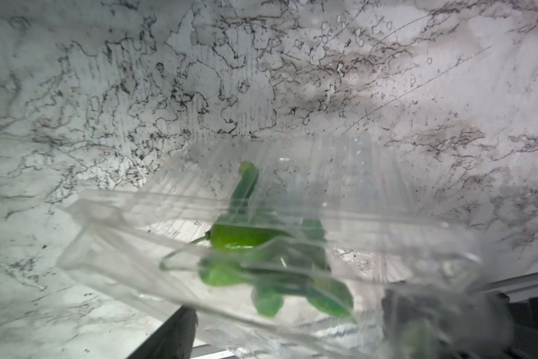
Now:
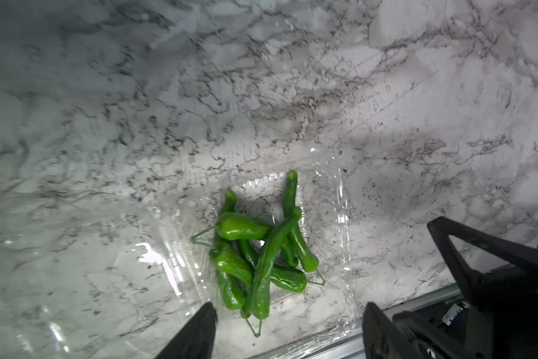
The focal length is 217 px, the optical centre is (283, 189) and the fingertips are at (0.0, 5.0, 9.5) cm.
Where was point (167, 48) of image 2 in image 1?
out of view
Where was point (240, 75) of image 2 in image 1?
[262, 24]
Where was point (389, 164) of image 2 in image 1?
[418, 151]
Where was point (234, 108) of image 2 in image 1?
[252, 64]
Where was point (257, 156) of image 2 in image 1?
[273, 124]
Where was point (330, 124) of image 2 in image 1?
[359, 96]
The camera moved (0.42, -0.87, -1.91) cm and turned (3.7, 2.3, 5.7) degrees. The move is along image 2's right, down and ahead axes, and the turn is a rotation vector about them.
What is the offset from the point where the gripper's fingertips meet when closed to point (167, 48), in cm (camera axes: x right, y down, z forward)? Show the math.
In image 1: out of view, so can't triangulate
Estimated depth ≈ 15.9 cm
Right of the camera ≈ -8.6 cm
Down from the camera ≈ -9.7 cm
From the fingertips = (right, down, depth) - fingertips = (-8.6, -9.7, 15.9) - (0.0, 5.0, 9.5) = (-8.6, -14.7, 6.4) cm
Would the fingertips close on that exact spot? no
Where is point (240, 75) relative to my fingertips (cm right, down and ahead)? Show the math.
In image 1: (262, 24)
Lens distortion: small, but non-square pixels can throw off triangulation
Estimated depth ≈ 17.9 cm
Right of the camera ≈ -3.6 cm
Down from the camera ≈ -8.9 cm
From the fingertips = (right, down, depth) - fingertips = (-3.6, -8.9, 17.9) - (0.0, 5.0, 9.5) = (-3.6, -13.9, 8.4) cm
Would the fingertips close on that exact spot? no
